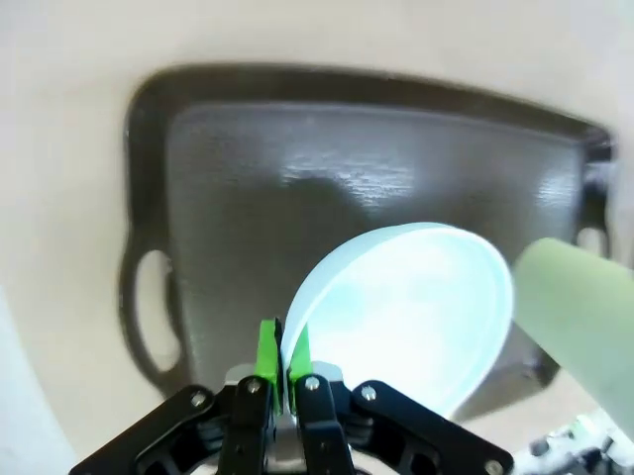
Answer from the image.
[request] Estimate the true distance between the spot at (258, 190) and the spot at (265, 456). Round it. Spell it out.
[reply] Six inches
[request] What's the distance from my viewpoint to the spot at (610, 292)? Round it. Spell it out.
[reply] Six inches
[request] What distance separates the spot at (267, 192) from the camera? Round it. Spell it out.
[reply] Nine inches
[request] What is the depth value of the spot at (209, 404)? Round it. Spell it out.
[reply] Four inches
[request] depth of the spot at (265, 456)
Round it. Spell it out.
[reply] Three inches
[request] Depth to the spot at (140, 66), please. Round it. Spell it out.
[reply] Seven inches
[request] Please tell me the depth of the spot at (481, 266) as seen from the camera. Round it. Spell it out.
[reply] Six inches
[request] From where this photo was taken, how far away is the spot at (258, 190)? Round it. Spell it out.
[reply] Eight inches
